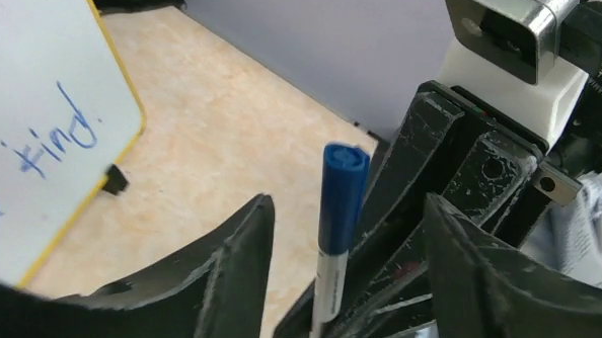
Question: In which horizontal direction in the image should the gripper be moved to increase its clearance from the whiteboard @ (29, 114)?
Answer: Right.

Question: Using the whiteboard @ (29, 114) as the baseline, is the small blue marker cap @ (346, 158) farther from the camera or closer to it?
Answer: Closer.

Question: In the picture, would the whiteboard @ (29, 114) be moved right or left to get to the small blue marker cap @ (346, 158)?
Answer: Right.

